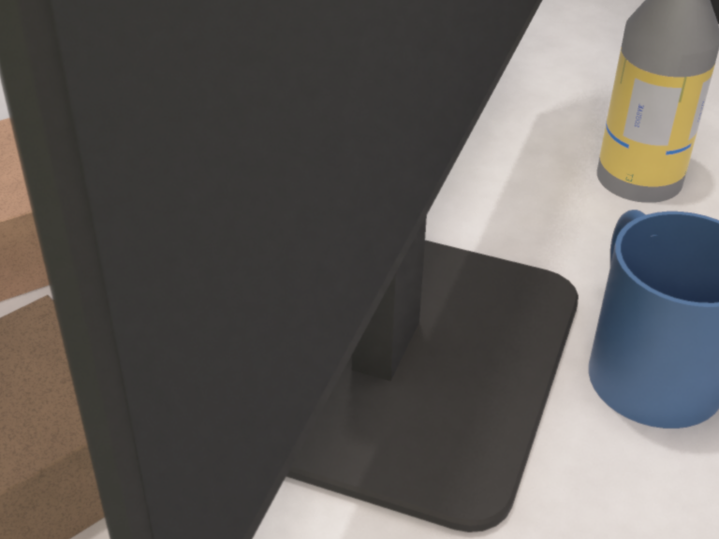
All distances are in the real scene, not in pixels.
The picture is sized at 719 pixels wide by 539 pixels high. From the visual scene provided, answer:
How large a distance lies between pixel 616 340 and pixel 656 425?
6.0 cm

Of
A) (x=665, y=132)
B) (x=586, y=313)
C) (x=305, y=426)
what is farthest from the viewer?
(x=665, y=132)

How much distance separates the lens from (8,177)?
2.284 ft

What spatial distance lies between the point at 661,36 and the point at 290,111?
0.445 meters

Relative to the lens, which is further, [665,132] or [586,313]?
[665,132]

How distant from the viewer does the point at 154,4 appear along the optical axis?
0.241 m

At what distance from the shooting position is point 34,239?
0.682 metres

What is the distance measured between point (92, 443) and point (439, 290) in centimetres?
43.6

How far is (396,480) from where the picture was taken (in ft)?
1.898

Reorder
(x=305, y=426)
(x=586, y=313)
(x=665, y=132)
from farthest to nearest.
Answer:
(x=665, y=132) > (x=586, y=313) > (x=305, y=426)

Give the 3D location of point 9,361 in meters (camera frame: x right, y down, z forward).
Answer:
(-0.189, 0.050, 0.571)

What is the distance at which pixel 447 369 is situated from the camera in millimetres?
643

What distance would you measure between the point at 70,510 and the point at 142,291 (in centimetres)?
31.4

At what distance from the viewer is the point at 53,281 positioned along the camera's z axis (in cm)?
24.2

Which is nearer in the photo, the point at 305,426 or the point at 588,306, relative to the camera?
the point at 305,426

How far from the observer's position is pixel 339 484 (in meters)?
0.577

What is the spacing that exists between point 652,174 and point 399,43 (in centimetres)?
38.9

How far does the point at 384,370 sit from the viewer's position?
2.068ft

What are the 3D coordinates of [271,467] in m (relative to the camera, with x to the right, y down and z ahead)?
(-0.034, 0.077, 0.413)

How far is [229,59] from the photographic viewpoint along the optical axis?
0.939ft

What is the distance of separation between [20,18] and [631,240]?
1.572 ft

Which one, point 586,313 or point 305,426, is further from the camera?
point 586,313

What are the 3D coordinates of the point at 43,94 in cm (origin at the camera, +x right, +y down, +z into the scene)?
(-6.2, -3.5, 20.9)
